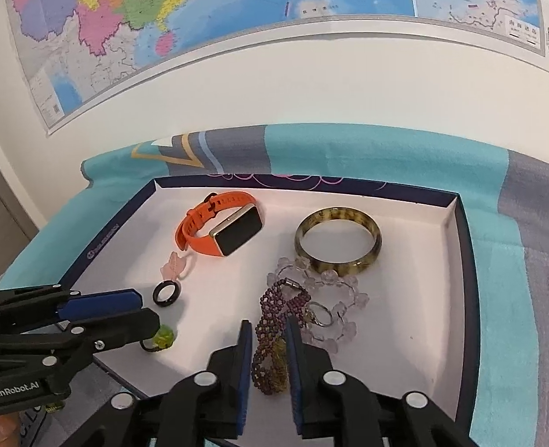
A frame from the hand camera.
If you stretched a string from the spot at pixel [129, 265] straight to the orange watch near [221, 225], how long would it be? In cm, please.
10.4 centimetres
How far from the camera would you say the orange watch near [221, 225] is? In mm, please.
192 millimetres
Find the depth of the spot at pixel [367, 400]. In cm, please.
6.2 centimetres
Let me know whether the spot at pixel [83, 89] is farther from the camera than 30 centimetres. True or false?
true
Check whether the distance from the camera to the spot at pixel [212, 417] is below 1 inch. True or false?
false
